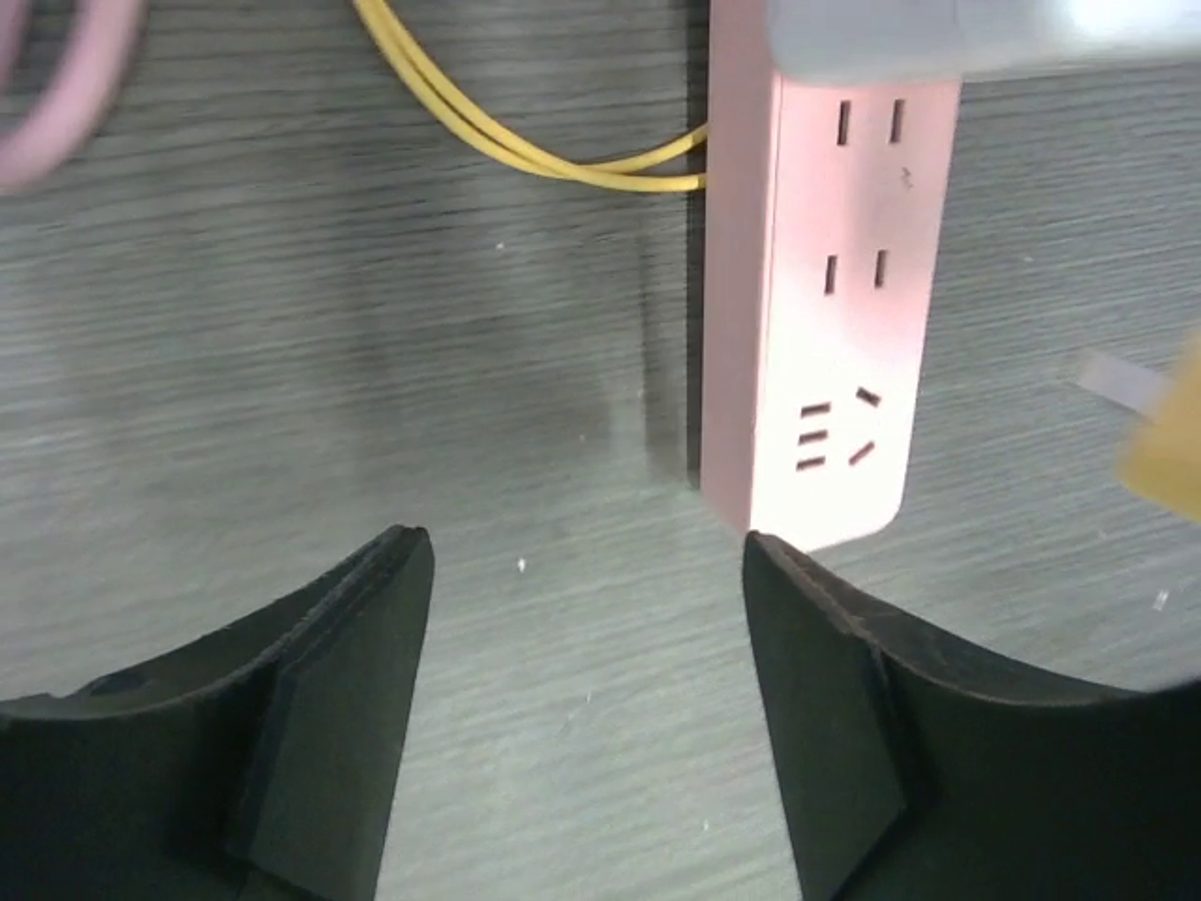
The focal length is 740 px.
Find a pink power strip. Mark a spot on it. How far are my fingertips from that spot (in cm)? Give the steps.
Where the fingertips would meet: at (585, 545), depth ≈ 14.9 cm
Pink power strip: at (828, 177), depth ≈ 14.0 cm
Ahead = object depth - fingertip depth = 14.0 - 14.9 = -0.9 cm
Right of the fingertips ≈ 4.7 cm
Down from the fingertips ≈ -7.1 cm
Total distance = √(ahead² + right² + down²) = √((-0.9)² + 4.7² + (-7.1)²) = 8.6 cm
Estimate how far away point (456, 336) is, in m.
0.16
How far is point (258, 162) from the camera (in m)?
0.14
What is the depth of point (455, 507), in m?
0.17
